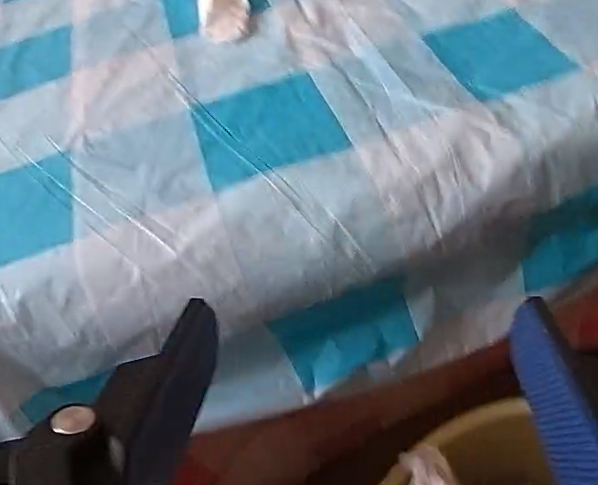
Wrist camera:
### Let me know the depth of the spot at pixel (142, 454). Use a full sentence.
The distance from the camera to the spot at pixel (142, 454) comes out to 3.1 inches.

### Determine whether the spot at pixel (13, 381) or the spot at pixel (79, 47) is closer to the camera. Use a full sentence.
From the camera's viewpoint, the closer of the spot at pixel (13, 381) and the spot at pixel (79, 47) is the spot at pixel (13, 381).

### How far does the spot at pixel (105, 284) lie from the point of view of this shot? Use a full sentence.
The camera sees the spot at pixel (105, 284) at a depth of 7.5 inches.

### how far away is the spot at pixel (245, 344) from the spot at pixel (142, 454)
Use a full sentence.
The vector from the spot at pixel (142, 454) to the spot at pixel (245, 344) has a length of 5.4 inches.

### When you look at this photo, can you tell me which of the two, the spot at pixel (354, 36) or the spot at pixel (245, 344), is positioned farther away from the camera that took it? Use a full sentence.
Of the spot at pixel (354, 36) and the spot at pixel (245, 344), the more distant from the viewpoint is the spot at pixel (354, 36).

